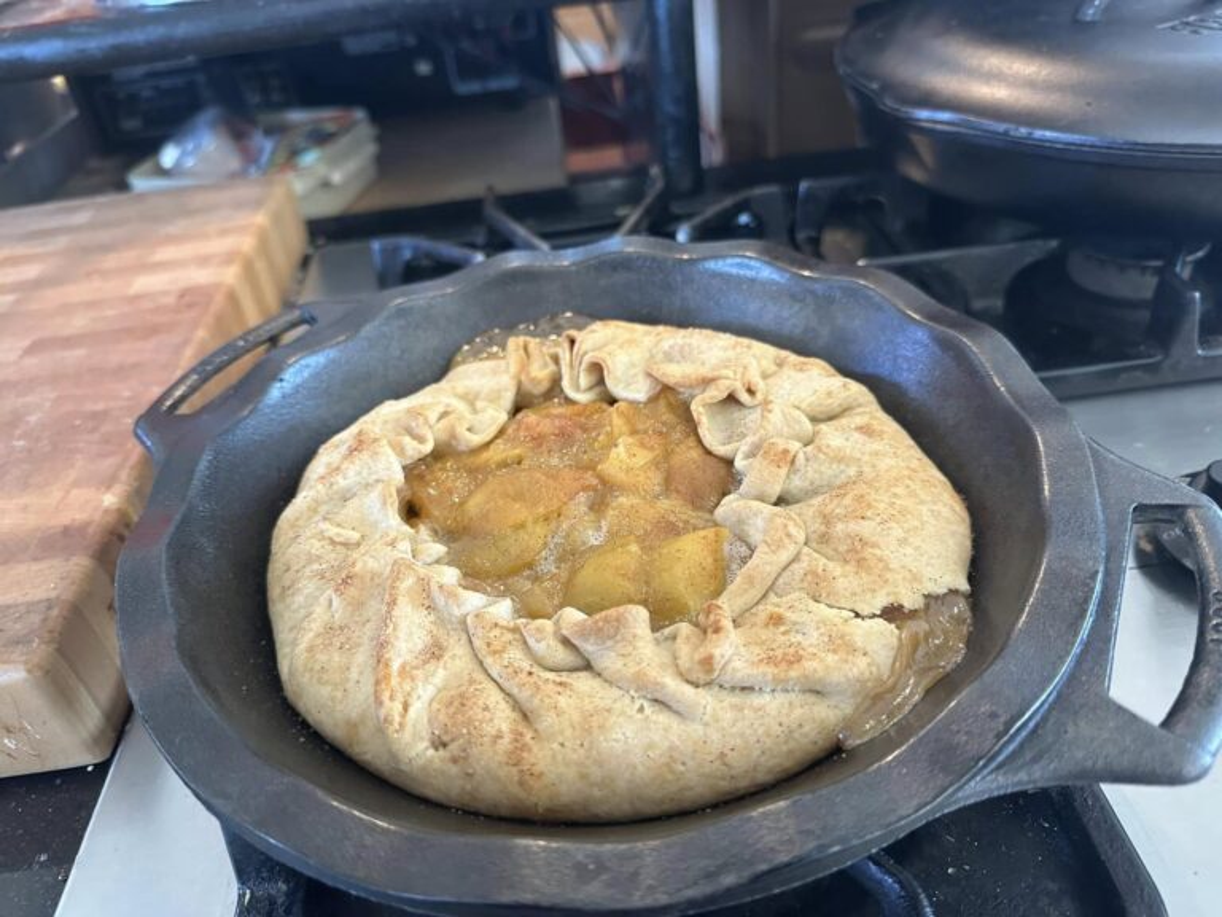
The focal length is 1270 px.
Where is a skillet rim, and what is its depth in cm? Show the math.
Location: (707, 842)
Opposite edges: (150, 731), (1097, 596)
Apparent span = √((1097 - 150)² + (731 - 596)²) = 957 px
Real span ≈ 26.5 cm
Distance from the camera = focal length × real span / apparent span = 1270 × 26.5 / 957 = 35.2 cm
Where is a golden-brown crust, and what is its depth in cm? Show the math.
Location: (607, 666)
Opposite edges: (277, 656), (965, 518)
Apparent span = √((965 - 277)² + (656 - 518)²) = 702 px
Real span ≈ 23.0 cm
Distance from the camera = focal length × real span / apparent span = 1270 × 23.0 / 702 = 41.6 cm
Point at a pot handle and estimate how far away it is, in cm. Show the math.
Location: (202, 373)
Opposite edges: (137, 438), (299, 306)
Apparent span = √((299 - 137)² + (438 - 306)²) = 209 px
Real span ≈ 8.3 cm
Distance from the camera = focal length × real span / apparent span = 1270 × 8.3 / 209 = 50.4 cm
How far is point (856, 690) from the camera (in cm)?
39.1
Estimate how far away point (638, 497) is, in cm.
46.9
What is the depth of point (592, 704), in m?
0.389
